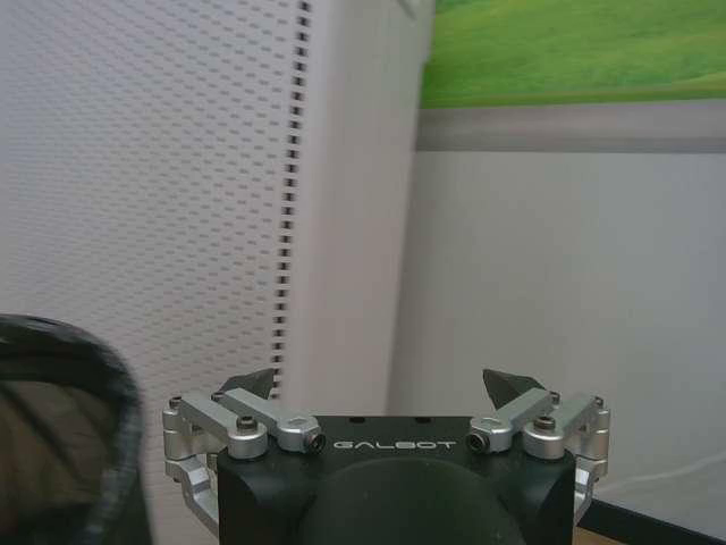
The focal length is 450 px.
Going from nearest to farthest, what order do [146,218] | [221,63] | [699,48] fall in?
[221,63] → [146,218] → [699,48]

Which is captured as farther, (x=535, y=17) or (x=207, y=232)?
(x=535, y=17)

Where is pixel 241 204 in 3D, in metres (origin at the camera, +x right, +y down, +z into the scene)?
(-0.116, -0.071, 0.438)

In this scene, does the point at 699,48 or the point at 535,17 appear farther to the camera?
the point at 535,17

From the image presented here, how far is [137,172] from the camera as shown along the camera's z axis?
0.49 m

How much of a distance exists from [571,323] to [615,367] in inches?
3.42

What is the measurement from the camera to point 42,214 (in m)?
0.57

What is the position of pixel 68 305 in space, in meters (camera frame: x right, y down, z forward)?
(-0.373, 0.038, 0.567)

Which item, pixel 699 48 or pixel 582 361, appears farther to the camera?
pixel 582 361

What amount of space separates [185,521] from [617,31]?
32.13 inches

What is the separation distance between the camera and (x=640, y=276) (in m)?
0.62

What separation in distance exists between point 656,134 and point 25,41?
32.41 inches

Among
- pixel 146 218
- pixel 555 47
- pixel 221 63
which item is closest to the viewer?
pixel 221 63

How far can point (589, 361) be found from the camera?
2.165 feet

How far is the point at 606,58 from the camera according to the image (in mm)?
593

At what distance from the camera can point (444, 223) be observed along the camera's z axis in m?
0.74

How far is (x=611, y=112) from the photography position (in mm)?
610

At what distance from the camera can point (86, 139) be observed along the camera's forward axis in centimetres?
51.9

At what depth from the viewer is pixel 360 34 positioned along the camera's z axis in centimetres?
44.0

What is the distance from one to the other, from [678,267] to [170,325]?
2.146 feet

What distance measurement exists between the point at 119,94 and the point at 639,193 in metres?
0.67

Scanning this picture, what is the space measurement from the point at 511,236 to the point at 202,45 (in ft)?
1.63

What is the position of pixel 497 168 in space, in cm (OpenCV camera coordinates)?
(21.6, -16.8, 69.0)
